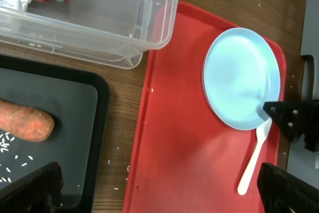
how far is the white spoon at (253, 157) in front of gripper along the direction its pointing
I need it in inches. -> 8.9 in
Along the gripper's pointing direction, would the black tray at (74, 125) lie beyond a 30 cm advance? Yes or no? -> no
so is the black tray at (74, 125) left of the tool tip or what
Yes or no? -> yes
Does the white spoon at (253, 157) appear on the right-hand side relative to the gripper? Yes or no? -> yes
